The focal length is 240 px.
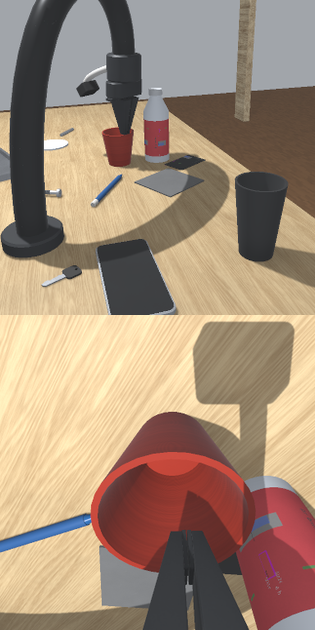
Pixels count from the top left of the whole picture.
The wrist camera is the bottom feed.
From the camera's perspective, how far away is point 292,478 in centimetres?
18.0

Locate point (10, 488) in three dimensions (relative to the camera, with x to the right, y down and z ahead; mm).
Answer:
(-114, 13, 197)

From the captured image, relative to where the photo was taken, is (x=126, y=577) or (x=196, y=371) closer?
(x=196, y=371)

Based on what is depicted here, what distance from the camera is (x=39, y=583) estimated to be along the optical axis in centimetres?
26.6

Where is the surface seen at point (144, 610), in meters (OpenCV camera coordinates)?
(-0.016, 0.166, 0.290)

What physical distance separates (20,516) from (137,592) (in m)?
0.143

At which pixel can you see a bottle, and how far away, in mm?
[299,568], 114 mm

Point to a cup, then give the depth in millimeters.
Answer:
[170, 494], 164 millimeters

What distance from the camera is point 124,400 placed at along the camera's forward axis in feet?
0.506

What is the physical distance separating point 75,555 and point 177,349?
0.203 m

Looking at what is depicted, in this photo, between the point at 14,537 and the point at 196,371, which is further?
the point at 14,537

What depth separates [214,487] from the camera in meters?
0.143

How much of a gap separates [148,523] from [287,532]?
0.080 metres

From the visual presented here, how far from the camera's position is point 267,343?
5.19 inches

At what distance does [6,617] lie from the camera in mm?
307

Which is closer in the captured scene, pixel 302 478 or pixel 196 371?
pixel 196 371

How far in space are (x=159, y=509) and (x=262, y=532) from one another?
0.064 metres

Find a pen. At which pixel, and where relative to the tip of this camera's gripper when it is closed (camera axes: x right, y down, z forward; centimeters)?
(28, 537), offset (-12.4, 2.3, 9.5)

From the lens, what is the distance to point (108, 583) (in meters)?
0.258

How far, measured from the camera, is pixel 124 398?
15.3 centimetres
